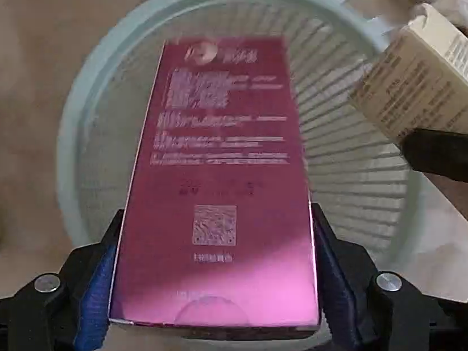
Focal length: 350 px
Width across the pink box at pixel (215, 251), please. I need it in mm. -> 53
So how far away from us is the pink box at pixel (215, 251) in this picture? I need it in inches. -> 3.5
